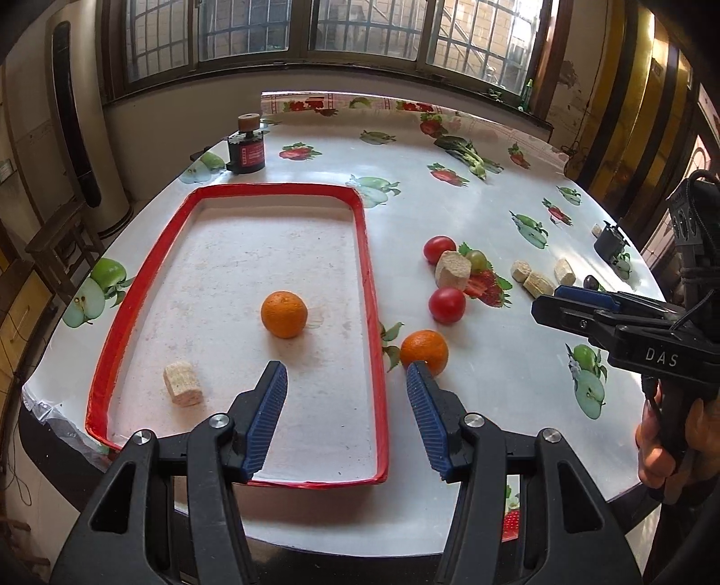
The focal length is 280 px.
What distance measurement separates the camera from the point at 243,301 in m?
0.23

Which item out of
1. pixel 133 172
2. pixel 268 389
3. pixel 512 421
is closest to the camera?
pixel 268 389

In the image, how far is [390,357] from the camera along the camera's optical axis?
0.691ft

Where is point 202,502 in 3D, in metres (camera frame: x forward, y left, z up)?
(0.044, 0.033, -0.047)

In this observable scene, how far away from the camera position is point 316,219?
31.0cm

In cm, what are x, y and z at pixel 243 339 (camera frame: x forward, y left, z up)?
(20.4, 8.0, -3.5)

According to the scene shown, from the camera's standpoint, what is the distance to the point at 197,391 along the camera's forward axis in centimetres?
15.7

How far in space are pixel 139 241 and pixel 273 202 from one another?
6.83 inches

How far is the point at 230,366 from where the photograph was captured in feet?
0.62

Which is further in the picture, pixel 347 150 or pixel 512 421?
pixel 347 150

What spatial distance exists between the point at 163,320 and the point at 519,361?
0.32 meters

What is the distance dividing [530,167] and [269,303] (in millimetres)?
794

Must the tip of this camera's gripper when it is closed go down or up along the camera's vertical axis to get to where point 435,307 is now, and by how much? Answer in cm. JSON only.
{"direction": "up", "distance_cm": 2.4}

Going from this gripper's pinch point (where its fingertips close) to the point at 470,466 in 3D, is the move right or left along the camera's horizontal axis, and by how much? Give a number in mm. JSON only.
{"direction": "right", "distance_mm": 35}

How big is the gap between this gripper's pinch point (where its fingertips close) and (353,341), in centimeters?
8.5

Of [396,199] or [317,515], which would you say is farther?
[396,199]

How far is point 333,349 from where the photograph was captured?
8.24 inches

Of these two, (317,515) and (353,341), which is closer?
(317,515)

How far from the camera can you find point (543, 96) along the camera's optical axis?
87.8cm

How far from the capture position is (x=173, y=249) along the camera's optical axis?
0.830 feet

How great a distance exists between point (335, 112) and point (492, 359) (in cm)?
61.6

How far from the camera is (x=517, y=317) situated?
9.77 inches

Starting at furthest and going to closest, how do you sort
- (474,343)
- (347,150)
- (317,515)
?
(347,150), (474,343), (317,515)

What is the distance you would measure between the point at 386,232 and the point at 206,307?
20.8 cm

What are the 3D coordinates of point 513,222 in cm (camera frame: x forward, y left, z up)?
(37.0, -26.4, 11.4)

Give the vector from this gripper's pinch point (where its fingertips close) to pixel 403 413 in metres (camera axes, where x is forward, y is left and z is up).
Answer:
(0.052, -0.042, -0.050)

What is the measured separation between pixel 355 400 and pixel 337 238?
173 mm
